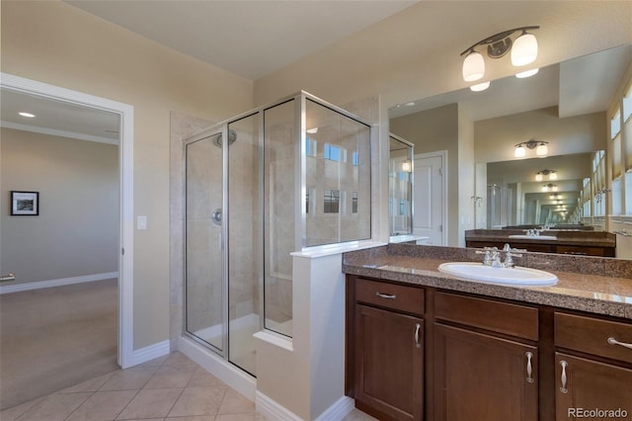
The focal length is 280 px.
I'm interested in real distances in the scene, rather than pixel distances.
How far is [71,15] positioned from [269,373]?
2823mm

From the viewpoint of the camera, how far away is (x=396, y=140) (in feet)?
6.93

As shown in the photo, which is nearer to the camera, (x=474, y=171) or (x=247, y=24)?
(x=474, y=171)

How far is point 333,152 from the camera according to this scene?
2285mm

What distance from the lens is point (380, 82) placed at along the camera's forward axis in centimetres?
215

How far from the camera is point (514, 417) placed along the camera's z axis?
1184 millimetres

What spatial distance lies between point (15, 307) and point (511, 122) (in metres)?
5.73

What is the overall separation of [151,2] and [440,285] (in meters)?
2.63

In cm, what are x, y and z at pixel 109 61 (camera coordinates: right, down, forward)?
(-163, -117, 219)

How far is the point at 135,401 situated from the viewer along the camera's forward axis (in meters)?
1.84

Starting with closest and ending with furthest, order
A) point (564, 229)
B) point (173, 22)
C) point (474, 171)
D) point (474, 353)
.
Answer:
1. point (474, 353)
2. point (564, 229)
3. point (474, 171)
4. point (173, 22)

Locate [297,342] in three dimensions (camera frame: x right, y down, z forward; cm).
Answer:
(-10, 74, 156)

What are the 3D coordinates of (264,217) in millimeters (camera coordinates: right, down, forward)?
(-422, 60, 2268)

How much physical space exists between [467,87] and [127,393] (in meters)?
3.05

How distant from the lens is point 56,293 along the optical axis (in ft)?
14.2

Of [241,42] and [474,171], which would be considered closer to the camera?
[474,171]

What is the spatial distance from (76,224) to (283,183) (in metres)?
4.71

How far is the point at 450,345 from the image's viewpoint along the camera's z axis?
135 cm

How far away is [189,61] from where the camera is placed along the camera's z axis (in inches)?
105

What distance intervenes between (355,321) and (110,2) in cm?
275

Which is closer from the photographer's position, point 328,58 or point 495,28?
point 495,28

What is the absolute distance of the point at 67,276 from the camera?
480 centimetres

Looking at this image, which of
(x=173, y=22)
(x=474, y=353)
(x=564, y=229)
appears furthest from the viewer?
(x=173, y=22)
